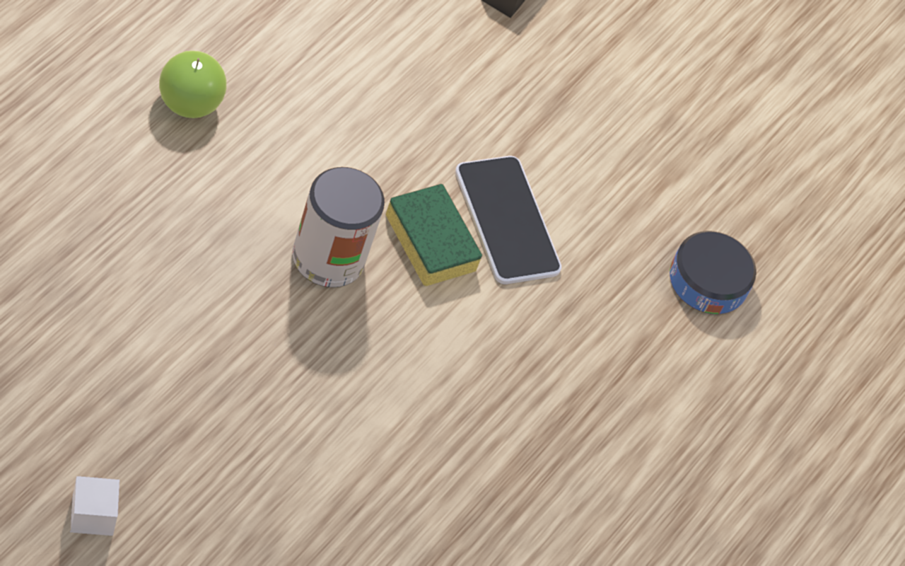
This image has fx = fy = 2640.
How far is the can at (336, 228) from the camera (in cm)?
272.7
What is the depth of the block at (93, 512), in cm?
240.4
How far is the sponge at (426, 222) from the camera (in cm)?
272.2
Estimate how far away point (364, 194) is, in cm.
255.5
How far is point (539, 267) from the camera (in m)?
2.680
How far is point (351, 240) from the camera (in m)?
2.551
